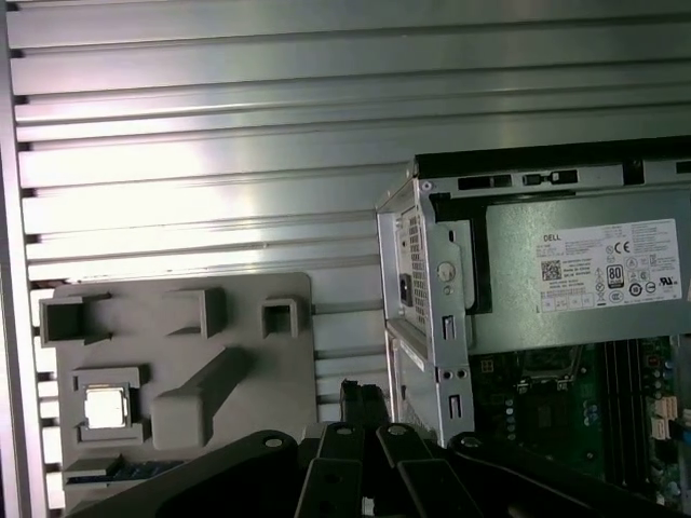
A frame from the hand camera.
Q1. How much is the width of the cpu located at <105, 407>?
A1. 1.4 inches, roughly.

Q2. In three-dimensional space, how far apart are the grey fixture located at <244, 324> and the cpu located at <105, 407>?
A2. They're about 5.2 inches apart.

